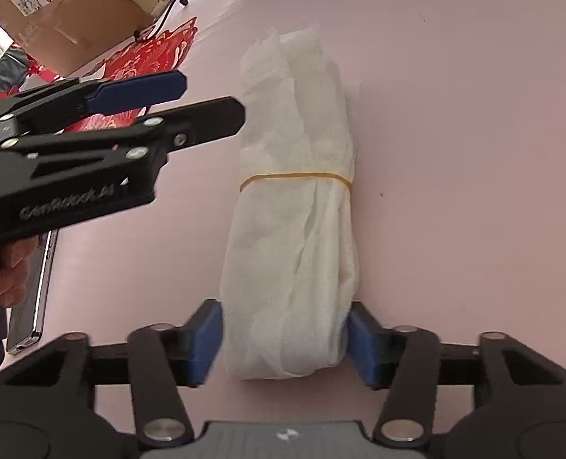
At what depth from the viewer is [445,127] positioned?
0.188 m

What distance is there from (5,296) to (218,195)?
14.7 cm

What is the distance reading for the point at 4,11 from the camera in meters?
0.601

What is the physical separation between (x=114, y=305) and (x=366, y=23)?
274 millimetres

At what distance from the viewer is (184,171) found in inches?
11.76

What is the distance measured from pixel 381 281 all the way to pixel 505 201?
6.5cm

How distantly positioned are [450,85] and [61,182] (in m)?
0.191

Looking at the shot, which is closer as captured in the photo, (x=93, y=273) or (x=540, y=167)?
(x=540, y=167)

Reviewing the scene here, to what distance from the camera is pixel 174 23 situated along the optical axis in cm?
50.7

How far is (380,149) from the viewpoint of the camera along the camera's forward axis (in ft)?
0.673

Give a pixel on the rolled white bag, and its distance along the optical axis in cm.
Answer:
[294, 208], 15.6 cm

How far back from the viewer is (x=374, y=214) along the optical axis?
190 mm

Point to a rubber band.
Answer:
(294,176)

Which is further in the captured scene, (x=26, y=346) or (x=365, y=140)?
(x=26, y=346)

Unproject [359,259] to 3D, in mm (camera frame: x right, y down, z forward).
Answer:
(35, 14, 184)

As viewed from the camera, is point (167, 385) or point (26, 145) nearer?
point (167, 385)

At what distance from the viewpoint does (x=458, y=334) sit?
0.144 meters

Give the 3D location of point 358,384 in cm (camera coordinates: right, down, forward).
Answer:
(3.1, 6.4, 15.7)

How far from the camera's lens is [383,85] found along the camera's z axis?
0.225m
